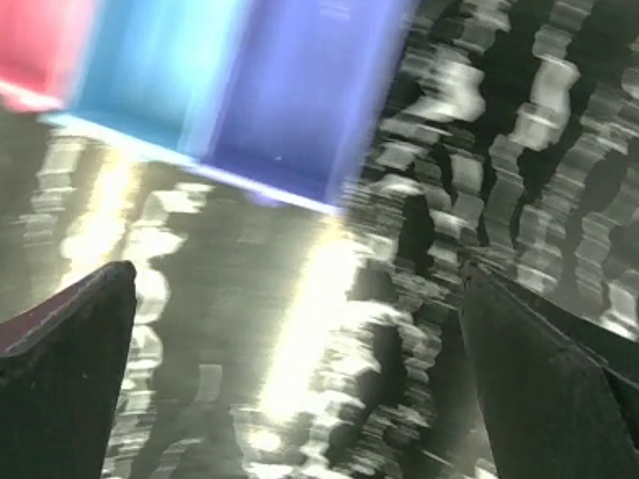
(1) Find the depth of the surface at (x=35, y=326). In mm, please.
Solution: 104 mm
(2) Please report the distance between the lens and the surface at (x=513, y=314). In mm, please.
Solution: 115 mm
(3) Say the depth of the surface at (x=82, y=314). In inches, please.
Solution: 4.5 in
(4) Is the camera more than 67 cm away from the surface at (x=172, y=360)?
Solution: no
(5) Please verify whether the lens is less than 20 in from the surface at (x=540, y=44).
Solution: yes
